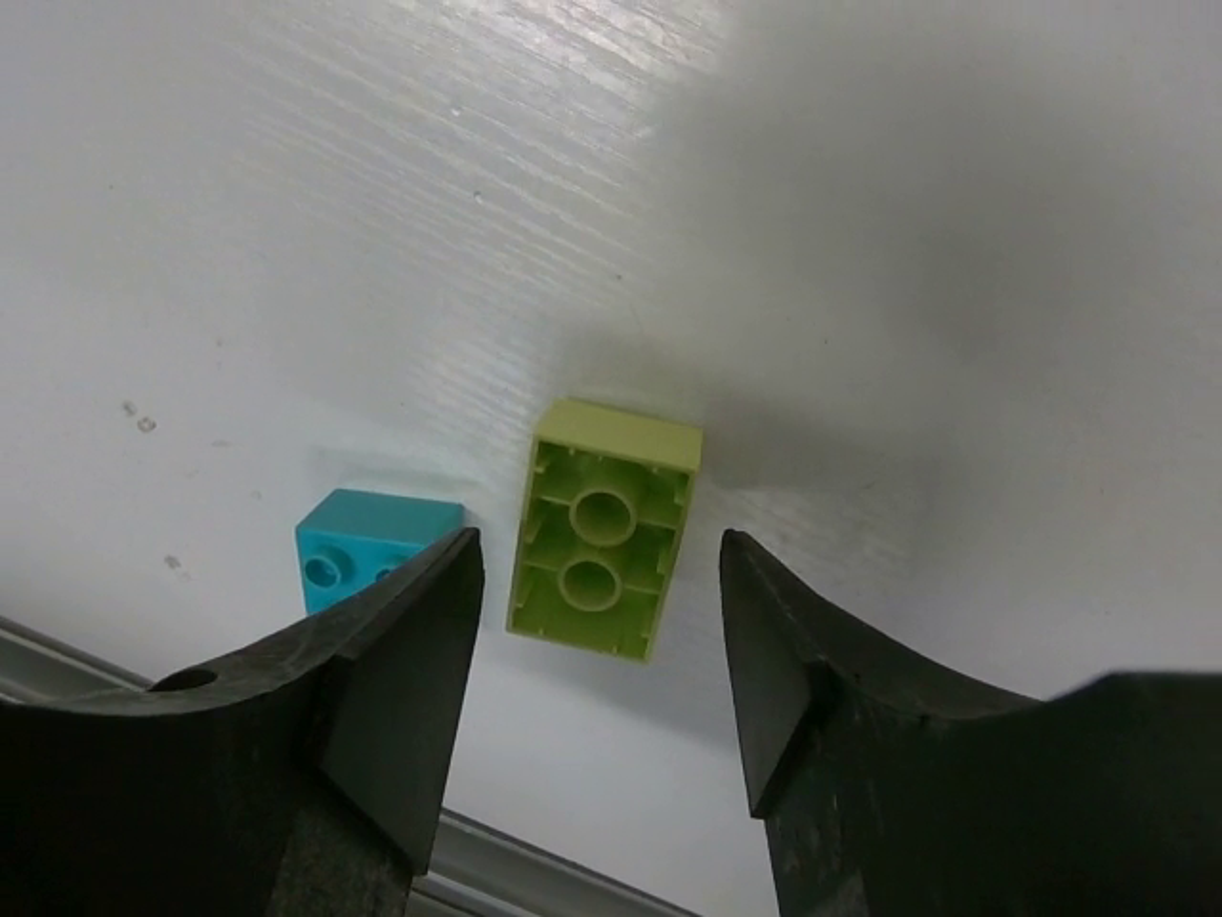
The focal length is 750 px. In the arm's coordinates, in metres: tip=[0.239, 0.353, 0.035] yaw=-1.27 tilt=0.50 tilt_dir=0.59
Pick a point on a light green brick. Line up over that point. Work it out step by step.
Light green brick: at (613, 472)
Going straight down, the gripper lands at: (598, 549)
Gap right in the picture ≈ 0.003 m
Gap up in the picture ≈ 0.017 m
Picture right, in the arm's axes = (cos(yaw), sin(yaw)) = (cos(-1.27), sin(-1.27)) = (0.296, -0.955)
Picture up, in the arm's axes = (-sin(yaw), cos(yaw)) = (0.955, 0.296)
Move = gap right × picture right + gap up × picture up = 0.003 × (0.296, -0.955) + 0.017 × (0.955, 0.296) = (0.017, 0.002) m
New position = tip + move = (0.239, 0.353) + (0.017, 0.002) = (0.256, 0.355) m
Distance to move = √(0.017² + 0.002²) = 0.017 m
Lined up before moving (within 0.02 m)? 0.017 < 0.02, so yes
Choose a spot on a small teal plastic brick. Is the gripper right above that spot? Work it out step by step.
Small teal plastic brick: at (358, 533)
Going straight down, the gripper lands at: (598, 549)
Gap right in the picture ≈ -0.053 m
Gap up in the picture ≈ -0.001 m
Picture right, in the arm's axes = (cos(yaw), sin(yaw)) = (cos(-1.27), sin(-1.27)) = (0.296, -0.955)
Picture up, in the arm's axes = (-sin(yaw), cos(yaw)) = (0.955, 0.296)
Move = gap right × picture right + gap up × picture up = -0.053 × (0.296, -0.955) + (-0.001) × (0.955, 0.296) = (-0.017, 0.050) m
New position = tip + move = (0.239, 0.353) + (-0.017, 0.050) = (0.222, 0.403) m
Distance to move = √((-0.017)² + 0.050²) = 0.053 m
Lined up (within 0.02 m)? 0.053 ≥ 0.02, so no
